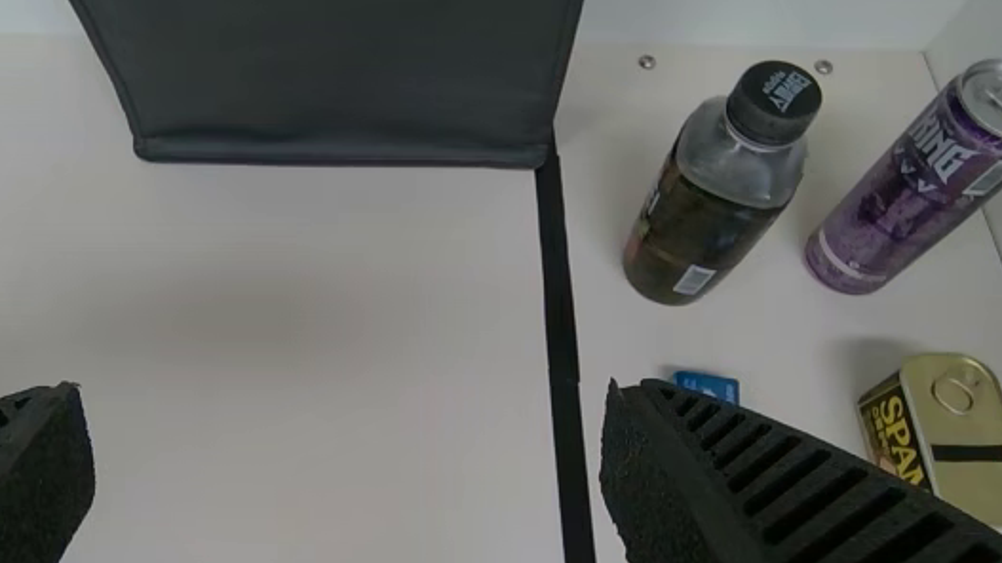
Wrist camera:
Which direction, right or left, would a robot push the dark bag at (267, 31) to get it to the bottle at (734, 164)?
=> Right
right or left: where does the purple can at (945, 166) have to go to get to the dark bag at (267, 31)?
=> Left
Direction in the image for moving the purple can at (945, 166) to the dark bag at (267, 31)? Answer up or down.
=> Up
